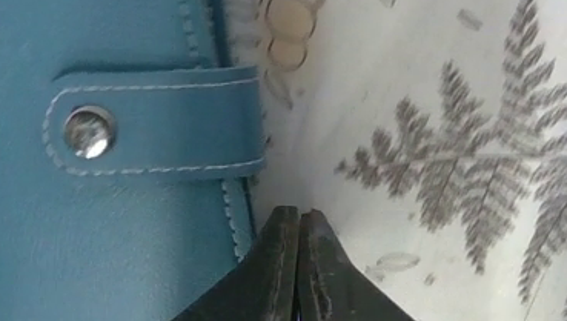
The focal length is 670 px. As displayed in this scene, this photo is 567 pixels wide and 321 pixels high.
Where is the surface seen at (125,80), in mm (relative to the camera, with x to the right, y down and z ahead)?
(-30, -15, 125)

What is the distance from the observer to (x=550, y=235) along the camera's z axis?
0.147 metres

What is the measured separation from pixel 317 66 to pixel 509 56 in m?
0.040

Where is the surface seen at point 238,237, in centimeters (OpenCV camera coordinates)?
(-0.9, 1.6, 13.8)

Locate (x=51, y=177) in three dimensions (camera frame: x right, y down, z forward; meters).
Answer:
(-0.046, 0.003, 0.135)

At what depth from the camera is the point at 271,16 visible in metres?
0.141

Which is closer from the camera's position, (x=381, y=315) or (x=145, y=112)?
(x=381, y=315)

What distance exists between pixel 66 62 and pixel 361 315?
0.077 meters

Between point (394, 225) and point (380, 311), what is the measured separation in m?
0.063

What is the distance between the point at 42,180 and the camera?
0.444ft

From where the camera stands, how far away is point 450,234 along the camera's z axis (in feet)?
0.490

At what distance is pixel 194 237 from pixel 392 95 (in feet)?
0.168

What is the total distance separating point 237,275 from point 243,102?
0.128 feet

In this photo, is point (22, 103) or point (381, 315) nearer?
point (381, 315)

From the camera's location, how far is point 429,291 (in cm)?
15.4

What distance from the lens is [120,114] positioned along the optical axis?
12.7 cm

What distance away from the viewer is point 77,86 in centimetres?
12.7

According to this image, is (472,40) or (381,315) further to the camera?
(472,40)

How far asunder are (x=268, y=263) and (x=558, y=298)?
0.260 feet

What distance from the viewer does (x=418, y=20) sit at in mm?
137

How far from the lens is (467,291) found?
0.153 meters
